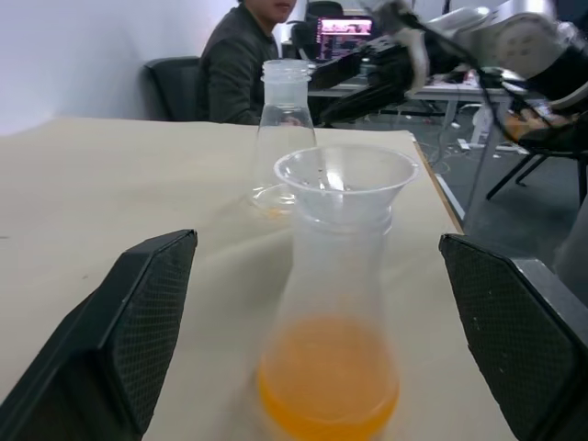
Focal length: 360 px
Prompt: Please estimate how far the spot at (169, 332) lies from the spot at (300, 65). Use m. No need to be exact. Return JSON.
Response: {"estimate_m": 0.27}

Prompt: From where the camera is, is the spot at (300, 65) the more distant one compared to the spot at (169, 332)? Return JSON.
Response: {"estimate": true}

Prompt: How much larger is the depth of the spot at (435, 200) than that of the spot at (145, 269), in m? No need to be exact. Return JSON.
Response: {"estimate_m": 0.35}

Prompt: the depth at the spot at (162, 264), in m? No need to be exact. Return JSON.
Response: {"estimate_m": 0.08}

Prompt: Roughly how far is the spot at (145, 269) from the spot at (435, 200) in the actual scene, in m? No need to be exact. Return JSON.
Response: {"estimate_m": 0.40}

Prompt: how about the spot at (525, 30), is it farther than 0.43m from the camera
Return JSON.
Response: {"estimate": false}

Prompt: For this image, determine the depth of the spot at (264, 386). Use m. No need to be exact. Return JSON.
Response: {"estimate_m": 0.19}

